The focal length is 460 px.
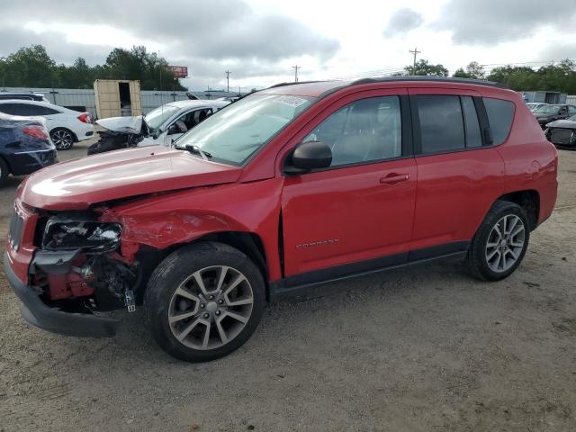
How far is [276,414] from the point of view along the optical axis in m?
2.56

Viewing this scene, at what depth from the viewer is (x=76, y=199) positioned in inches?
105

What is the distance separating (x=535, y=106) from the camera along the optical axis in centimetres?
2331

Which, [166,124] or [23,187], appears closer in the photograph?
[23,187]

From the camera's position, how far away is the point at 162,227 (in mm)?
2756

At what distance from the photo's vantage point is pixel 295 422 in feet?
8.18

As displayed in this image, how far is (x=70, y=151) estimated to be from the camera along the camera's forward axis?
1415 cm

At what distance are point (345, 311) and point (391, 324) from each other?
0.39 meters

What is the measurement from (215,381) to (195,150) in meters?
1.72

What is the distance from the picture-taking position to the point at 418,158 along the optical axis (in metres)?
3.58

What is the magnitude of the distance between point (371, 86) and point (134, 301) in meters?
2.30

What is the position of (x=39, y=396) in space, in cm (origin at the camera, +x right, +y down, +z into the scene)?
(-147, 106, 268)

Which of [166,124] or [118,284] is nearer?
[118,284]

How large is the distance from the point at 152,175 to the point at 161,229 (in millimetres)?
377

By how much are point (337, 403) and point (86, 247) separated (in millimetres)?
1749

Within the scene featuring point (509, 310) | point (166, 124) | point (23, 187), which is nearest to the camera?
point (23, 187)

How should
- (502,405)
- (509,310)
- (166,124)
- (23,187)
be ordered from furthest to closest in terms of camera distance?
1. (166,124)
2. (509,310)
3. (23,187)
4. (502,405)

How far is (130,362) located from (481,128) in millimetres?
3412

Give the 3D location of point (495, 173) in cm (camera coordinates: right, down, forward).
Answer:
(182, -37, 398)

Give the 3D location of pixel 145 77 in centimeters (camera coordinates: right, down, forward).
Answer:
(-2147, -2080, 6850)

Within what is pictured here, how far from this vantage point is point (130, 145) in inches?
320

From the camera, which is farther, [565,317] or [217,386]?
[565,317]

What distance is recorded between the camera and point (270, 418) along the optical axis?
253cm
